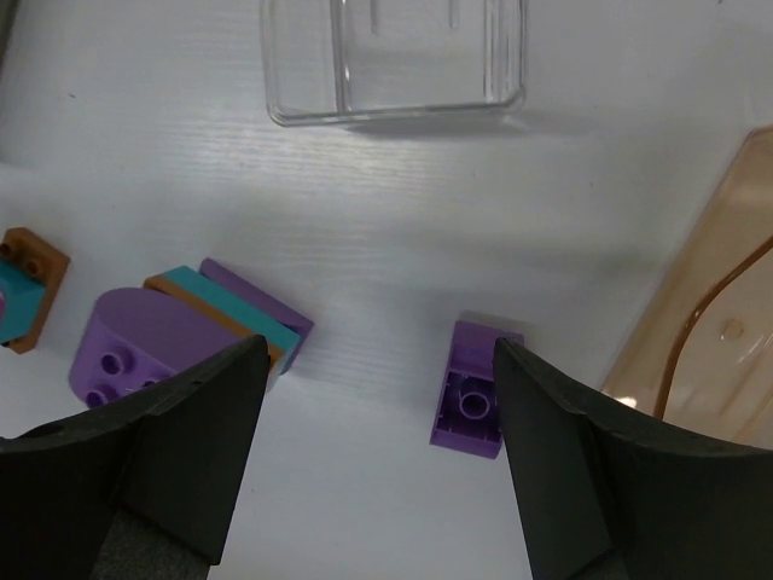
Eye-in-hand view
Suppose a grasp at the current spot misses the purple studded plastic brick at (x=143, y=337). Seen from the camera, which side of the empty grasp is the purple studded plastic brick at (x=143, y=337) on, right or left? left
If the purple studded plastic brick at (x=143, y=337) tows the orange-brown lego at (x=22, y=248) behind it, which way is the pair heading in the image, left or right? right
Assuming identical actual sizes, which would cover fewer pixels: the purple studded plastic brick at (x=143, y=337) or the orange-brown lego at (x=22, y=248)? the orange-brown lego
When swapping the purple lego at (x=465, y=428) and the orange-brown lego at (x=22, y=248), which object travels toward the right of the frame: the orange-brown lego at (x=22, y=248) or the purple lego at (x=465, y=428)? the orange-brown lego
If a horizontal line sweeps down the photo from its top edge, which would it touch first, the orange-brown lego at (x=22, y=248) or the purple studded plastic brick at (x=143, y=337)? the orange-brown lego
